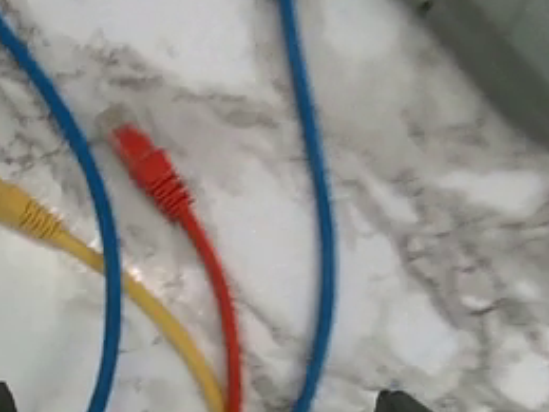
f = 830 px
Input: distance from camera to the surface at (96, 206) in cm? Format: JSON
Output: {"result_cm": 29.0}
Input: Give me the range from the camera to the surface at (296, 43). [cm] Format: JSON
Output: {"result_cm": 31.4}
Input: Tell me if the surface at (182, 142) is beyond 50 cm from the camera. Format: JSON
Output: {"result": false}
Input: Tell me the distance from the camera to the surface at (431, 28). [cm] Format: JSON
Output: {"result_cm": 32.1}
